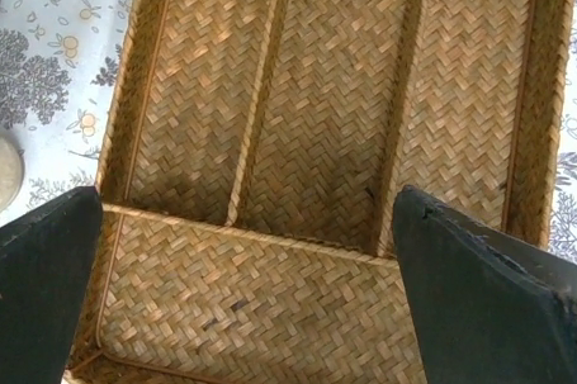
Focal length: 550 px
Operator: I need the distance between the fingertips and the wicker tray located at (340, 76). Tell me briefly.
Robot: roughly 241 mm
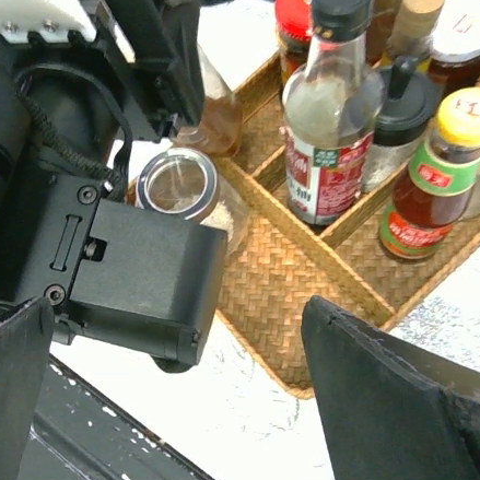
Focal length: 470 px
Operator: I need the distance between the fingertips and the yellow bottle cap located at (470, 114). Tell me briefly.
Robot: roughly 217 mm
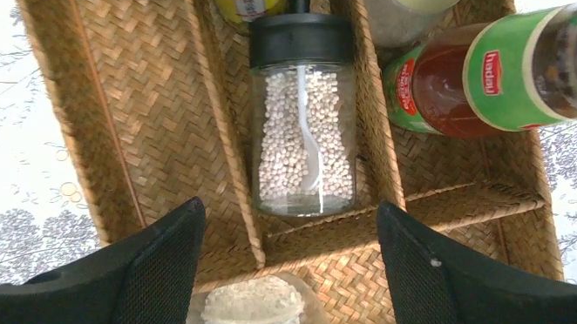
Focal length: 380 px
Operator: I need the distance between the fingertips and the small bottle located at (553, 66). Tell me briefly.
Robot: roughly 97 mm
